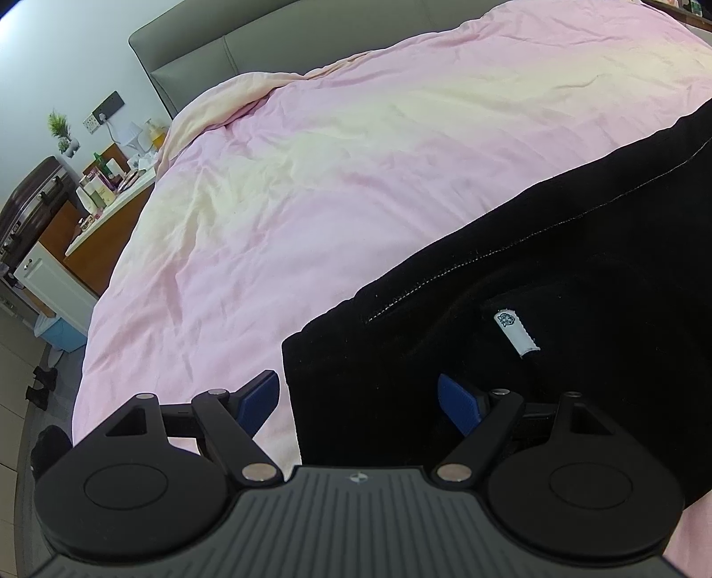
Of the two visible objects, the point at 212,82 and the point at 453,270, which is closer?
the point at 453,270

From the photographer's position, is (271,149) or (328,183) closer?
(328,183)

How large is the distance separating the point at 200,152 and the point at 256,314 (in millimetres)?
495

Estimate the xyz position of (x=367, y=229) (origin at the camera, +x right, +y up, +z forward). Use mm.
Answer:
(10, 63, 309)

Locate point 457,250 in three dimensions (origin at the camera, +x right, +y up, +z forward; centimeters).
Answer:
(6.0, 2.8, 18.9)

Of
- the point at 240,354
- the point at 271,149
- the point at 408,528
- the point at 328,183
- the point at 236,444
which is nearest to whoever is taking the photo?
the point at 408,528

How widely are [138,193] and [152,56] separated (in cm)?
54.0

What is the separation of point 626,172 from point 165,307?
0.491m

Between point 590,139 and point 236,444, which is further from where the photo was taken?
point 590,139

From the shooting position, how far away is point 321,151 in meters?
0.430

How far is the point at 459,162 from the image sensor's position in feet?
1.071

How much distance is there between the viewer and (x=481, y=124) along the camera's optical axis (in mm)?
359

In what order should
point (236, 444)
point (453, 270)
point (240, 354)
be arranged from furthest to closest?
point (240, 354) → point (453, 270) → point (236, 444)

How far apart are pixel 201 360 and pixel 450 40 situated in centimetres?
81.2

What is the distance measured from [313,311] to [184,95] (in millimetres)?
1121

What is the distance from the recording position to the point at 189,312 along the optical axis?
32.9 cm

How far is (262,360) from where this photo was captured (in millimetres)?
264

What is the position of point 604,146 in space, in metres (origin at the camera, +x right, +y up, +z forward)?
(0.293, 0.178, 0.278)

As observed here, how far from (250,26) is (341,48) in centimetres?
32.5

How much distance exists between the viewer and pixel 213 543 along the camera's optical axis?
1.55 inches

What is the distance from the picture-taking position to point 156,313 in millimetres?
330

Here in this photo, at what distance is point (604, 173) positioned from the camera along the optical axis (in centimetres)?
20.3

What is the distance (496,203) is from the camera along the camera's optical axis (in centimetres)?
27.9
